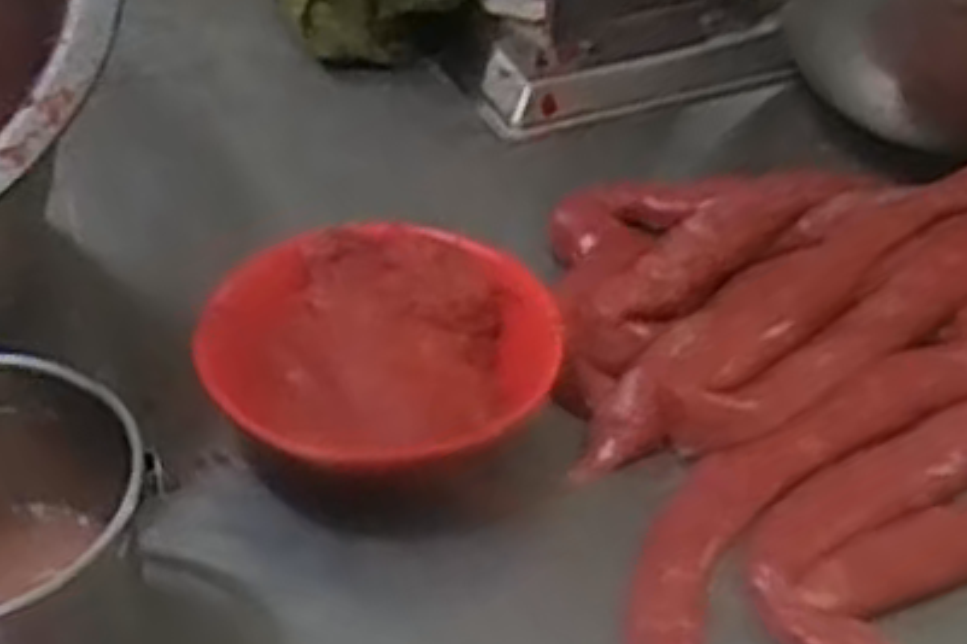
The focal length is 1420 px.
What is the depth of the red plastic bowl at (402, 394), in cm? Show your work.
Opposite edges: (191, 361), (563, 361)
Actual size ≈ 18.0 cm
Size in pixels = 563 − 191 = 372 px
Depth = focal length × actual size ÷ size in pixels = 1420 × 18.0 ÷ 372 = 68.7 cm
